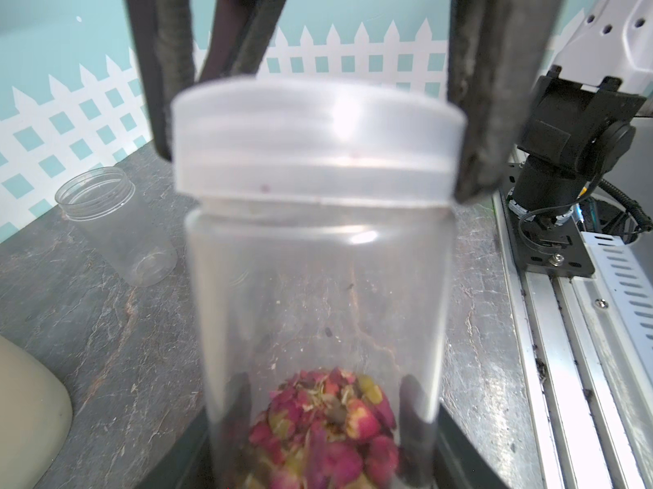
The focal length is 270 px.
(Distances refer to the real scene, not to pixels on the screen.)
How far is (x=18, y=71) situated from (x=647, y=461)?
874 mm

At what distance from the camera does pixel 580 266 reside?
0.285 metres

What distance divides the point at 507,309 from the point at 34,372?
1.303 ft

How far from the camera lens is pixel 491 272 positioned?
30.2 cm

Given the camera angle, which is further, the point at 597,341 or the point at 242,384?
the point at 597,341

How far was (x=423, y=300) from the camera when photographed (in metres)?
0.061

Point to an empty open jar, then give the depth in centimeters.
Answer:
[119, 224], 27.6 centimeters

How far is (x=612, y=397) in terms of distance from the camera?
22.0 cm

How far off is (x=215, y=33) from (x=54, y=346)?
0.372 meters

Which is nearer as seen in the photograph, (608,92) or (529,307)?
(608,92)

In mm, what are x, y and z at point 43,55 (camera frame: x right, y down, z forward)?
(-497, -311, 466)

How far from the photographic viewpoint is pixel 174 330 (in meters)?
0.286

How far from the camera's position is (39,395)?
0.642 feet

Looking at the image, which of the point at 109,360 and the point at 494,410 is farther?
the point at 109,360

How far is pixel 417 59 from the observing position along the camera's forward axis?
540 millimetres

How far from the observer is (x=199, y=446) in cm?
6.4

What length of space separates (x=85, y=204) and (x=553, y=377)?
445mm

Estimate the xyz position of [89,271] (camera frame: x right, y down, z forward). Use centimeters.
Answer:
(-31.1, 3.2, 35.6)
